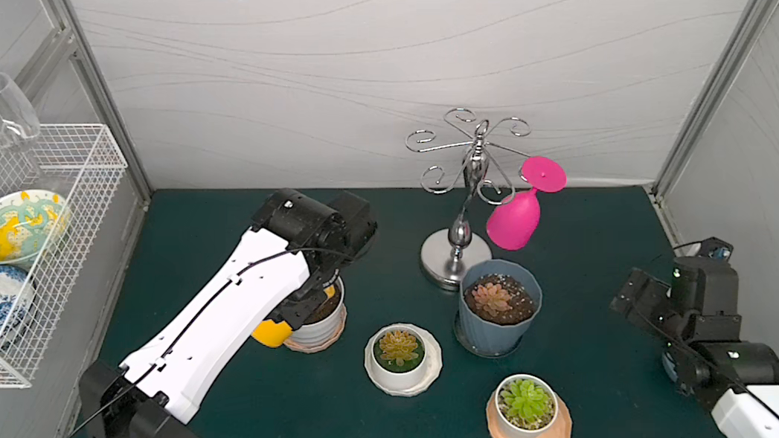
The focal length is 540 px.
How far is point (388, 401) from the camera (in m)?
0.916
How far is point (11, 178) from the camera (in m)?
0.781
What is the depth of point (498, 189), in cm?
84.1
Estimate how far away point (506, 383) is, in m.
0.843
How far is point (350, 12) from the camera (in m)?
0.963
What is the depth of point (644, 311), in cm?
72.8
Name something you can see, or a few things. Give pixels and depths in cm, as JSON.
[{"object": "white pot green succulent", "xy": [525, 410], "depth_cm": 80.5}, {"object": "small white pot succulent", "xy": [405, 360], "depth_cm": 89.6}, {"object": "pink wine glass", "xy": [511, 224], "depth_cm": 96.7}, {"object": "yellow green patterned plate", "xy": [21, 226], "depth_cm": 72.3}, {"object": "blue-grey pot pink succulent", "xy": [499, 299], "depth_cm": 93.0}, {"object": "silver glass hanger stand", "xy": [442, 258], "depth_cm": 110.2}]
